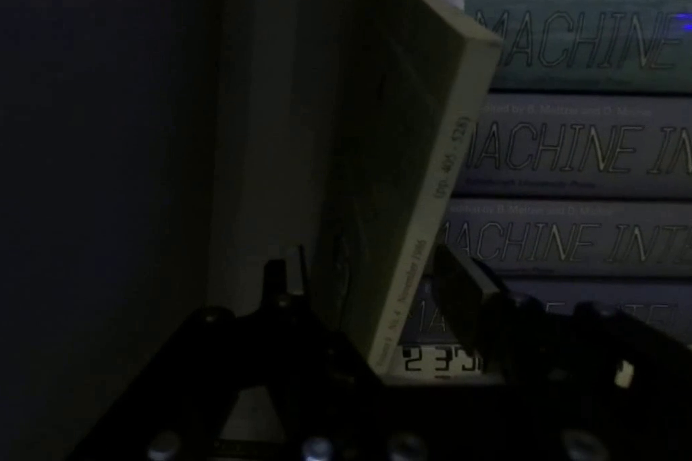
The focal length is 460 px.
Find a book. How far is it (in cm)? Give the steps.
Location: (597, 146)
Opposite edges: (587, 196), (589, 95)
Apparent span = √((589 − 587)² + (196 − 95)²) = 101 px
Real span ≈ 4.2 cm
Depth = focal length × real span ÷ apparent span = 460 × 4.2 ÷ 101 = 19.1 cm
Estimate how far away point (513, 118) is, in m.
0.18
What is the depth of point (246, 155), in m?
0.36
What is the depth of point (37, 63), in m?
0.09
